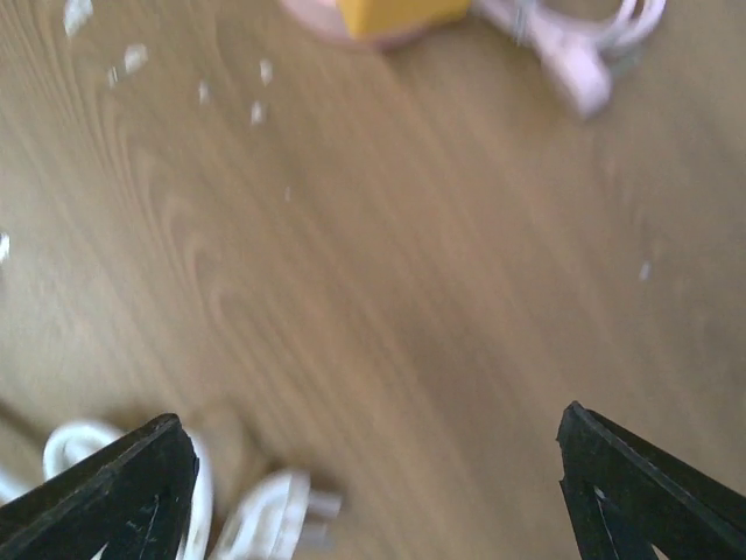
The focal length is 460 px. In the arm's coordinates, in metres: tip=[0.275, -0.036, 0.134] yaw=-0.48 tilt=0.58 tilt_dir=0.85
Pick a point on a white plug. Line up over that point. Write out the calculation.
White plug: at (271, 522)
Spot straight below the gripper: (337, 376)
Offset right in the image ≈ -0.029 m
Offset up in the image ≈ -0.055 m
Image right, in the arm's axes = (cos(yaw), sin(yaw)) = (cos(-0.48), sin(-0.48)) = (0.887, -0.462)
Image up, in the arm's axes = (-sin(yaw), cos(yaw)) = (0.462, 0.887)
Move = offset right * image right + offset up * image up = -0.029 * (0.887, -0.462) + (-0.055) * (0.462, 0.887) = (-0.051, -0.035) m
Target = tip + move = (0.275, -0.036) + (-0.051, -0.035) = (0.224, -0.071) m
Distance to move = sqrt((-0.051)^2 + (-0.035)^2) = 0.062 m
Lined up already (within 0.02 m)? 0.062 >= 0.02, so no
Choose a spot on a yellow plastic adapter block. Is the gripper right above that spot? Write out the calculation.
Yellow plastic adapter block: at (368, 18)
Spot straight below the gripper: (337, 376)
Offset right in the image ≈ 0.010 m
Offset up in the image ≈ 0.155 m
Image right, in the arm's axes = (cos(yaw), sin(yaw)) = (cos(-0.48), sin(-0.48)) = (0.887, -0.462)
Image up, in the arm's axes = (-sin(yaw), cos(yaw)) = (0.462, 0.887)
Move = offset right * image right + offset up * image up = 0.010 * (0.887, -0.462) + 0.155 * (0.462, 0.887) = (0.080, 0.133) m
Target = tip + move = (0.275, -0.036) + (0.080, 0.133) = (0.355, 0.097) m
Distance to move = sqrt(0.080^2 + 0.133^2) = 0.155 m
Lined up (within 0.02 m)? 0.155 >= 0.02, so no
